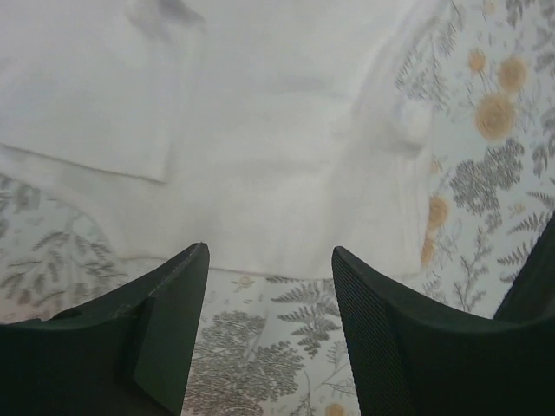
Determine whether the point at (x=354, y=220) is located at a distance greater than 19 centimeters from the camera. (yes/no) -> yes
Distance of the point at (x=182, y=222) from the lens, in cm? -> approx. 28.6 centimeters
how far away is the point at (x=312, y=208) from the camera in this shot
Use cm. -> approx. 30.0 centimeters
Less than 70 centimeters from the camera: is that where the point at (x=374, y=123) is? (yes/no) -> yes
Give me the range from the camera to the point at (x=447, y=91). Use cm. -> approx. 30.6 centimeters
How far back from the lens is the point at (x=412, y=176), in cm? -> approx. 31.0 centimeters
camera to the point at (x=109, y=247) distance pls
Use cm. -> approx. 28.0 centimeters
